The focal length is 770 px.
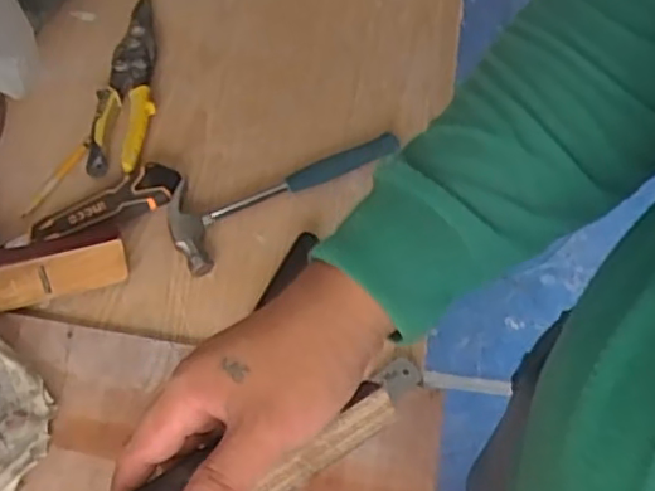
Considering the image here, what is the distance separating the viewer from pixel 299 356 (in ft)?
1.036

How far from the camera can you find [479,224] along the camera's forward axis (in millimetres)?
341

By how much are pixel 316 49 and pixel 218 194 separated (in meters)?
0.209

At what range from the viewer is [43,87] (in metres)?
0.779

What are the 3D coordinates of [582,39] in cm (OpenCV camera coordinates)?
(10.8, -8.7, 34.8)

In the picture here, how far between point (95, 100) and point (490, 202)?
581 mm

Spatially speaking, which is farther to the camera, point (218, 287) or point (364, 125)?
point (364, 125)

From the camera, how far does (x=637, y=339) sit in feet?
0.938

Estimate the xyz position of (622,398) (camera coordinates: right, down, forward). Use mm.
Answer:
(103, 54, 280)

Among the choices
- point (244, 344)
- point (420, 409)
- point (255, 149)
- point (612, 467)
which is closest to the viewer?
point (612, 467)

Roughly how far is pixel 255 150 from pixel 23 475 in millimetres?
387

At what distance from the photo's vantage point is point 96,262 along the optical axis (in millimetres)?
682

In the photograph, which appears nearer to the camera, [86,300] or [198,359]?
[198,359]

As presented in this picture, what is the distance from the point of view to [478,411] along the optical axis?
4.389ft

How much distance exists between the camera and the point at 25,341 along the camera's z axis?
67.0cm

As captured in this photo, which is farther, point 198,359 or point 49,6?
point 49,6

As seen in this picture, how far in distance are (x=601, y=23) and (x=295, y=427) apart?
21.4 centimetres

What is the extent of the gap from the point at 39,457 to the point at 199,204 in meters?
0.296

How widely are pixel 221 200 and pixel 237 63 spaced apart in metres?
0.164

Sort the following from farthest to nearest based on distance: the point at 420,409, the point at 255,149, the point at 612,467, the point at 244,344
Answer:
1. the point at 255,149
2. the point at 420,409
3. the point at 244,344
4. the point at 612,467

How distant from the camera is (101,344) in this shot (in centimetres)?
67.4

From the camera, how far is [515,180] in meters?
0.341

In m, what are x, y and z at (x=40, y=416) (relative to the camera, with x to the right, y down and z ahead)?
(-0.241, 0.144, 0.619)
